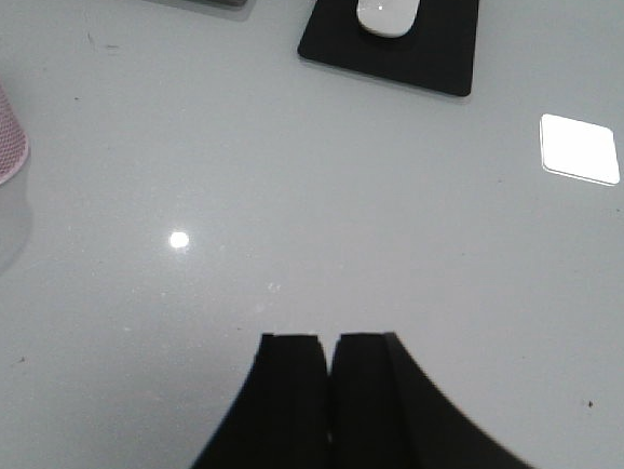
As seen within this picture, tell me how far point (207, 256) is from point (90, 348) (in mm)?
91

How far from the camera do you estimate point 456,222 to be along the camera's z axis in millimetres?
404

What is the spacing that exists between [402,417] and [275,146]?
356 mm

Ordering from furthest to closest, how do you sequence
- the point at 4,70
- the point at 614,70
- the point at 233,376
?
the point at 614,70, the point at 4,70, the point at 233,376

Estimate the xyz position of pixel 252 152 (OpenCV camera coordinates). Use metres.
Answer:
(-0.047, -0.064, 0.418)

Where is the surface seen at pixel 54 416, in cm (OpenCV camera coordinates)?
(-14.1, 9.9, 29.7)

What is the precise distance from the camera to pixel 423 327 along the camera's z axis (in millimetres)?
351

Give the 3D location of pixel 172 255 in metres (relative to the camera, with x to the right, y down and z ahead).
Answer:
(-0.094, 0.014, 0.360)

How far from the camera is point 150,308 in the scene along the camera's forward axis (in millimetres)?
337

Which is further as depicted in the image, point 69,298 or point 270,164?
point 270,164

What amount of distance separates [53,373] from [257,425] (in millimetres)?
270

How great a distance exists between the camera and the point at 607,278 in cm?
39.0

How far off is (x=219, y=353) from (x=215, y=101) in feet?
0.722

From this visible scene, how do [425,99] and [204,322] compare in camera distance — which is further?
[425,99]

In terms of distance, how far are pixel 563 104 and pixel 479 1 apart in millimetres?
162

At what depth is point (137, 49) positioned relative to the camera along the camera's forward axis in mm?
468

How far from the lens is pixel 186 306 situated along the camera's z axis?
1.117 ft

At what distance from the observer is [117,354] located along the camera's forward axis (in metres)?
0.319

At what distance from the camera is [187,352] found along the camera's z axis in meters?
0.324

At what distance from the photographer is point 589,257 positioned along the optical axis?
0.399 meters

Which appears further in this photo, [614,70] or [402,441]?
[614,70]

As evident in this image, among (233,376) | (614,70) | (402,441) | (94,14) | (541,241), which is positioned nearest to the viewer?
(402,441)

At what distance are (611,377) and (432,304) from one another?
12.3 cm
